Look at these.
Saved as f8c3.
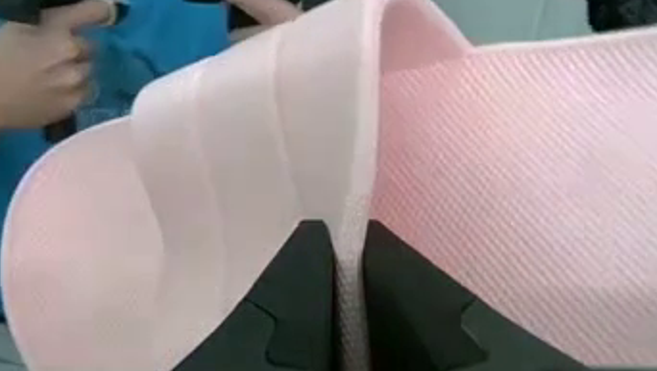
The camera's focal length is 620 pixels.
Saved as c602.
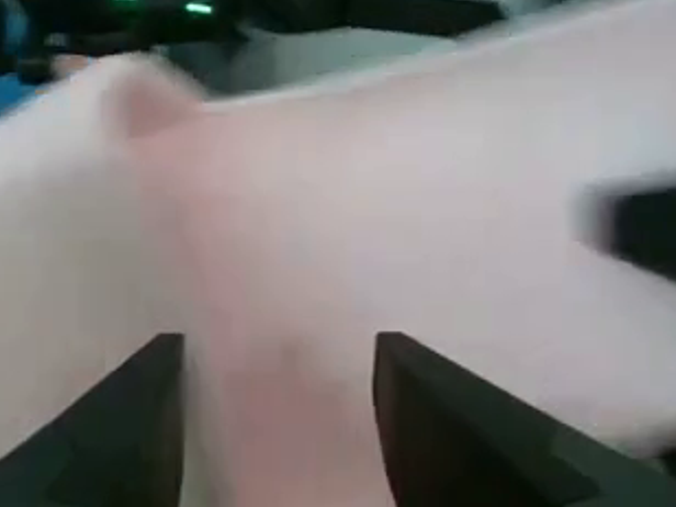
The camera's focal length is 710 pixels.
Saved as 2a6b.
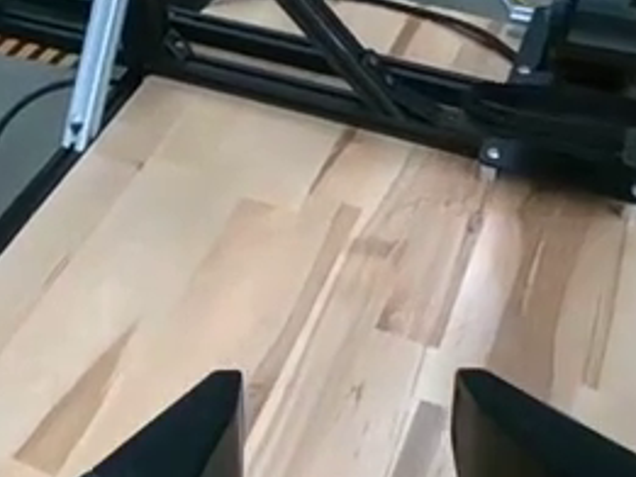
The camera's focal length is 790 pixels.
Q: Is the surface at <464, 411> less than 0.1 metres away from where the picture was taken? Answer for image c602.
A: Yes
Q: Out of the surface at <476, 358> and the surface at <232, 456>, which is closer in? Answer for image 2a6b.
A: The surface at <232, 456>
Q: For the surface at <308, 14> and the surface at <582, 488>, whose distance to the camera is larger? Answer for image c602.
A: The surface at <308, 14>
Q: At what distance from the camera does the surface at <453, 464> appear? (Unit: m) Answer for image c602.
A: About 0.08 metres
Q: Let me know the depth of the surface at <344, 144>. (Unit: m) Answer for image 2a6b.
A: About 0.65 metres
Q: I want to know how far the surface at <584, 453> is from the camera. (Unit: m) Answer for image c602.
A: About 0.07 metres
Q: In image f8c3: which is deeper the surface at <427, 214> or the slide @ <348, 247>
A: The surface at <427, 214>
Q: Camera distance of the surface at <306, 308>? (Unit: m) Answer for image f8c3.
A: About 0.07 metres
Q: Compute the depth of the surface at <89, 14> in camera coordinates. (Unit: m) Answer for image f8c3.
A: About 0.40 metres
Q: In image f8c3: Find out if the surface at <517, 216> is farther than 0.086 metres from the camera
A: Yes
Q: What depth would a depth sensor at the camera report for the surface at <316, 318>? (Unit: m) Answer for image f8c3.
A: About 0.07 metres
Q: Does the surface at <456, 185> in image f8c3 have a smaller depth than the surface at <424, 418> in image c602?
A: No
